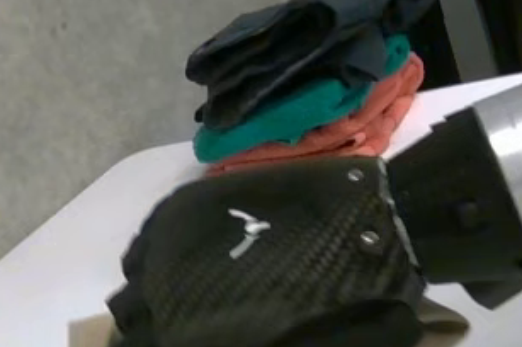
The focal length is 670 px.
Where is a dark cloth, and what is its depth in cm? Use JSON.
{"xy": [332, 33], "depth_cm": 58.4}
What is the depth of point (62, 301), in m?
0.613
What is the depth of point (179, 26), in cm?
116.1
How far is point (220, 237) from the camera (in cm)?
24.5
